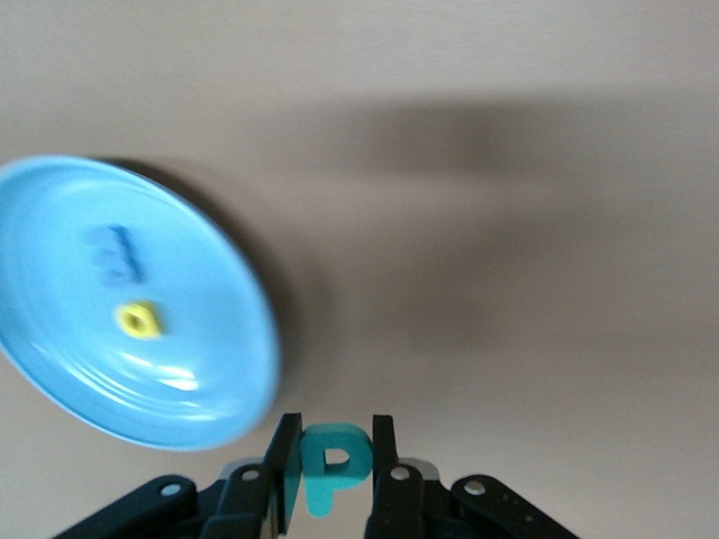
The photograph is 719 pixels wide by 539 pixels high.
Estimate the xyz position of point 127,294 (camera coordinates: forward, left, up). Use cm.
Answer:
(26.6, 14.5, -1.2)

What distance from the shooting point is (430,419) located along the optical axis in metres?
0.271

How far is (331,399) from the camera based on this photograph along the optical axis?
0.280 m

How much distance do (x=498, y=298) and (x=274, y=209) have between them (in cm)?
12.6

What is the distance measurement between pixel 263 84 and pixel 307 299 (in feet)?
0.375

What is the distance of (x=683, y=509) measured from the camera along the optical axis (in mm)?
263

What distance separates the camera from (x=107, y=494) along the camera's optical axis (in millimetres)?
382

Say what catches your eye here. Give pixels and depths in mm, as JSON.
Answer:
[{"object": "blue plate", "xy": [67, 349], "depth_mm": 292}]

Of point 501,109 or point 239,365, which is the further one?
point 239,365

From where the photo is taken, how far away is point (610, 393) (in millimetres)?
238

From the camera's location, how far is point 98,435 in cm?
34.8

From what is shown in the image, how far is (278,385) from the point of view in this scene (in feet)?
0.931

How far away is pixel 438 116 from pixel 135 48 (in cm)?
14.9

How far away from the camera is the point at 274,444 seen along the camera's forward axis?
13.7 centimetres

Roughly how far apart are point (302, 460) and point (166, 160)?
0.563ft

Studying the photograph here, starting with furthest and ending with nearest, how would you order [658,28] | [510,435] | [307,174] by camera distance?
[510,435]
[307,174]
[658,28]

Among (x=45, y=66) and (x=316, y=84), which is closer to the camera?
(x=316, y=84)

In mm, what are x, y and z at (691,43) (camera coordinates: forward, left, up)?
(166, -126, 89)
